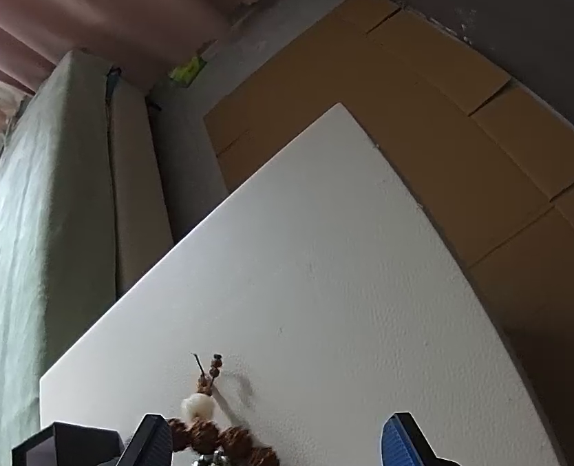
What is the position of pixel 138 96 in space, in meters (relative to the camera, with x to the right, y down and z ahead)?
(-0.538, -0.527, 1.466)

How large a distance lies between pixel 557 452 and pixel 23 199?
99.0 centimetres

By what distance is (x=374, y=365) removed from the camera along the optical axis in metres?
0.20

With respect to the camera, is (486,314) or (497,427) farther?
(486,314)

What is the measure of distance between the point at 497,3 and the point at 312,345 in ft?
2.19

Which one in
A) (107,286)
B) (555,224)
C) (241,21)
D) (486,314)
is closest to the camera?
(486,314)

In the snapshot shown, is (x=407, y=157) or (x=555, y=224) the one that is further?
(x=407, y=157)

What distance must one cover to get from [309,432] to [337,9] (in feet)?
4.18

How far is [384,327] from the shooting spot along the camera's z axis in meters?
0.20

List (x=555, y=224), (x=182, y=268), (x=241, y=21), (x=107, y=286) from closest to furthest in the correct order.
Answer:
(x=182, y=268) < (x=555, y=224) < (x=107, y=286) < (x=241, y=21)

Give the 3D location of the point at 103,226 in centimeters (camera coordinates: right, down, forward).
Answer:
(-35.4, -2.4, 77.5)

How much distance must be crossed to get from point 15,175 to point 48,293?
2.119 ft

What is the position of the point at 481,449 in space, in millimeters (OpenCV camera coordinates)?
(84, 87, 149)

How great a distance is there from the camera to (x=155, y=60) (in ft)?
4.93

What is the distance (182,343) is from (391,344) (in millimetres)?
158

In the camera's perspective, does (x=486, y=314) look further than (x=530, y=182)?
No

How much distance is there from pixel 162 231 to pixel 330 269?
773mm

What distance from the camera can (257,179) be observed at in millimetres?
311

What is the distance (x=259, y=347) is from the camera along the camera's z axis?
0.805 feet

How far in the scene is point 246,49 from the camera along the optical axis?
1391mm

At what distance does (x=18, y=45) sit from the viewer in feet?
4.11

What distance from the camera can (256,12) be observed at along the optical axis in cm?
149.7

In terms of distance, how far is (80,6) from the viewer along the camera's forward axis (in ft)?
3.99
